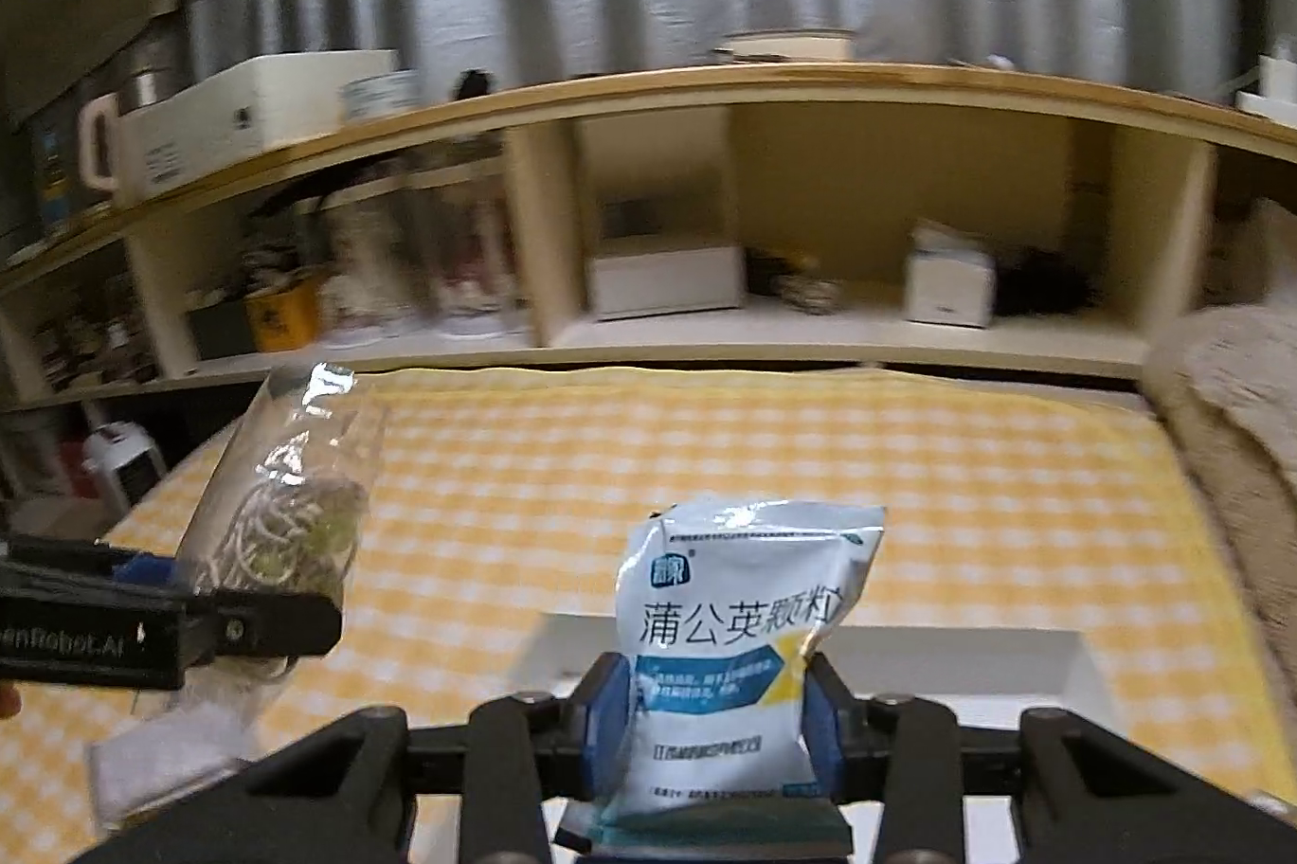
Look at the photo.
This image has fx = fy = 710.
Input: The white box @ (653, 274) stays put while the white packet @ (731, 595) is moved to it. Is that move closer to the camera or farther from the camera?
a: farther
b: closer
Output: a
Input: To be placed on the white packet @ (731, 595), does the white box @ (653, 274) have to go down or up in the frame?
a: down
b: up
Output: a
